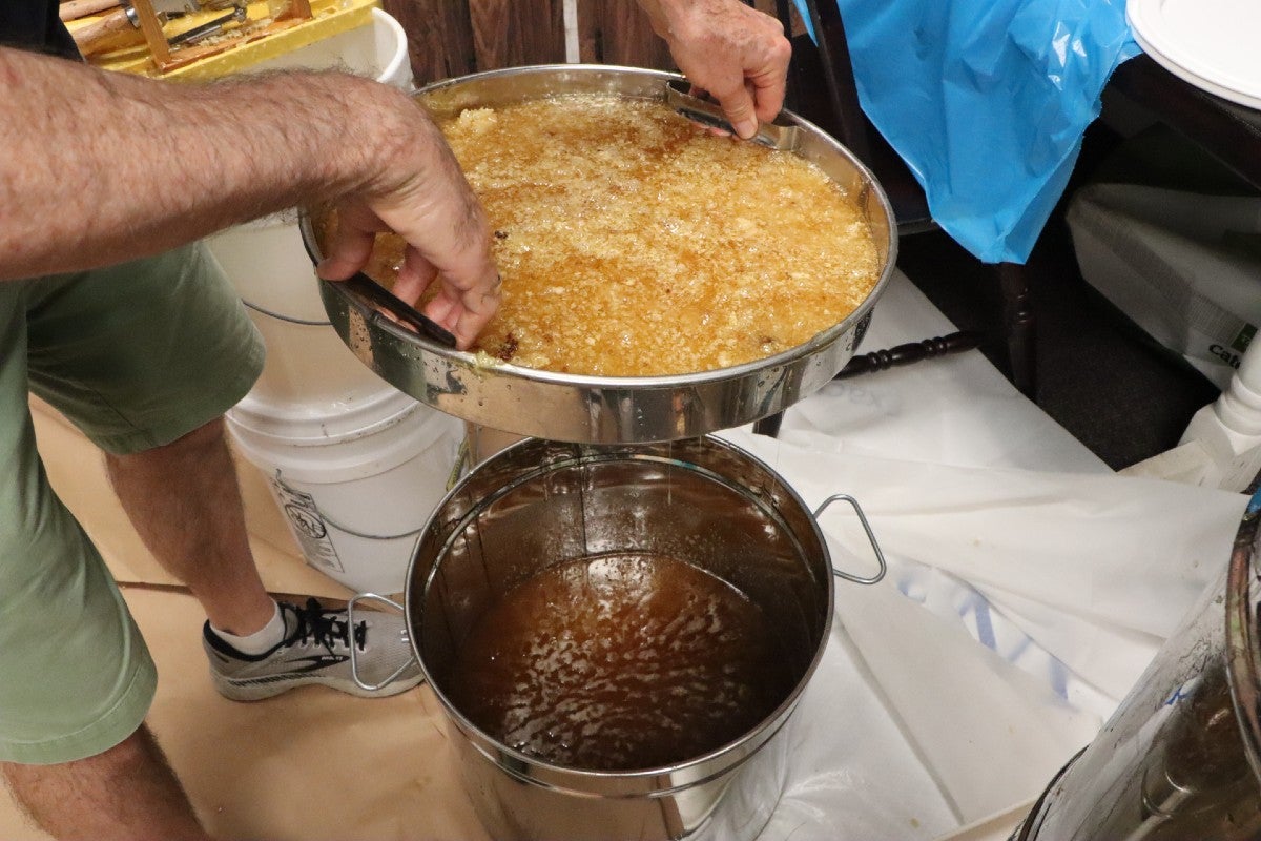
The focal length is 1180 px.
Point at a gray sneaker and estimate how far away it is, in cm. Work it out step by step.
Position in the image: (317, 655)
Edge pixels: (212, 664), (409, 647)
Apparent span = sqrt((409 - 212)^2 + (664 - 647)^2) = 198 px
Actual span: about 26.7 cm
Distance from the camera = focal length * actual span / apparent span = 1180 * 26.7 / 198 = 159.1 cm
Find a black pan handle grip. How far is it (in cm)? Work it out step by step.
Position in the image: (397, 308)
Edge pixels: (333, 280), (454, 343)
Apparent span = sqrt((454 - 333)^2 + (343 - 280)^2) = 136 px
Actual span: about 11.3 cm
Distance from the camera = focal length * actual span / apparent span = 1180 * 11.3 / 136 = 98.0 cm
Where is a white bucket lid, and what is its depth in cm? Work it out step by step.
Position in the image: (340, 445)
Edge pixels: (234, 443), (459, 437)
Apparent span = sqrt((459 - 234)^2 + (443 - 437)^2) = 225 px
Actual span: about 28.5 cm
Distance from the camera = focal length * actual span / apparent span = 1180 * 28.5 / 225 = 149.5 cm
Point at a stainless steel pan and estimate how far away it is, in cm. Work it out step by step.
Position in the image: (593, 392)
Edge pixels: (335, 327), (881, 291)
Apparent span = sqrt((881 - 335)^2 + (327 - 291)^2) = 547 px
Actual span: about 45.3 cm
Distance from the camera = focal length * actual span / apparent span = 1180 * 45.3 / 547 = 97.7 cm
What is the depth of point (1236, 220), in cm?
184.0
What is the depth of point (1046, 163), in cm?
143.7
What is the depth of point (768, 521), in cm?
137.7
